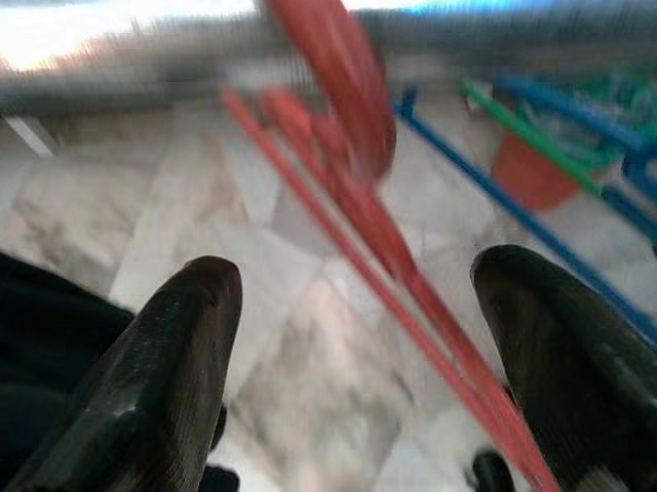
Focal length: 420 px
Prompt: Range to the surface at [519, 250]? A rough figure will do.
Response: 92 millimetres

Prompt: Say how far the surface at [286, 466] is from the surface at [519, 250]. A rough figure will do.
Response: 791 millimetres

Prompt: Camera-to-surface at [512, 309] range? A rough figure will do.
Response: 84 millimetres

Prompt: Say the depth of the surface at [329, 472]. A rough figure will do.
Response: 764 millimetres

